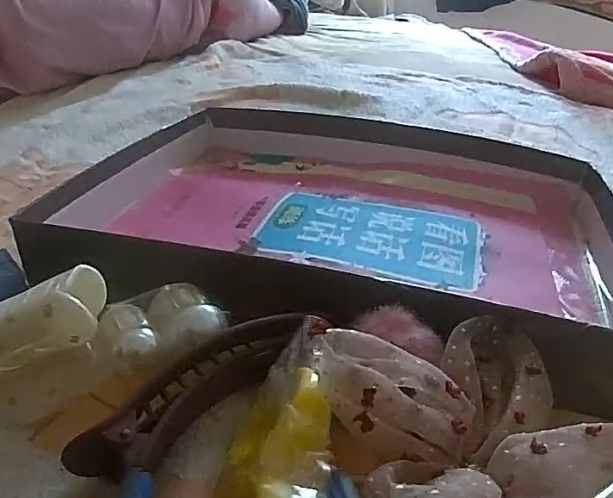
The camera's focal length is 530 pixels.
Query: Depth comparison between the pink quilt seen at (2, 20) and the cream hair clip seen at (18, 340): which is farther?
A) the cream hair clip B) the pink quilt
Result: B)
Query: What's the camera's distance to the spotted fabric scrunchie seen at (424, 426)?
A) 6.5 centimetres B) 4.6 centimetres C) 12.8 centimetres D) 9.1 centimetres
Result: C)
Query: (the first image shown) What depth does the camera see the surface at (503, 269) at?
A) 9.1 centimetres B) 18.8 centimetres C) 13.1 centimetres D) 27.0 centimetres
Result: D)
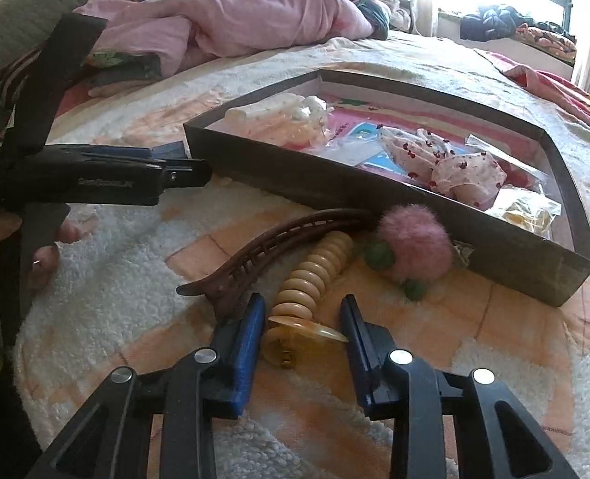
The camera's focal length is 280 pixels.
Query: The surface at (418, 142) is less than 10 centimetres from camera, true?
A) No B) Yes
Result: A)
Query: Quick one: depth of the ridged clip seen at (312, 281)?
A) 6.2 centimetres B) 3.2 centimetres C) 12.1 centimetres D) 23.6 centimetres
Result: C)
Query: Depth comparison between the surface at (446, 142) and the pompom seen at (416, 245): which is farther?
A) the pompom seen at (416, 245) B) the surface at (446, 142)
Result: B)
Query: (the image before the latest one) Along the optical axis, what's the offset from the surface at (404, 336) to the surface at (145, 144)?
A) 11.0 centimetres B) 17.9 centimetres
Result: B)
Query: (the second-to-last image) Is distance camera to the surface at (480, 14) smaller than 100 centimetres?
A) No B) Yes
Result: A)
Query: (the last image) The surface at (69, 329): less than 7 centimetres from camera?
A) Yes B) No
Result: B)
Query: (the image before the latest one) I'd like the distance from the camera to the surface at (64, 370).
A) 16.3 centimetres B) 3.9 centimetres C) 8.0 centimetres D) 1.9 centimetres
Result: A)
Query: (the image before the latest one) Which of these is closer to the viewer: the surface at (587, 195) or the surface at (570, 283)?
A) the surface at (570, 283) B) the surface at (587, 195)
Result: A)
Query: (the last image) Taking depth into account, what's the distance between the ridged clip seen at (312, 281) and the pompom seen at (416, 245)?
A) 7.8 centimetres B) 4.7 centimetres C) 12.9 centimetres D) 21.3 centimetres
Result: B)
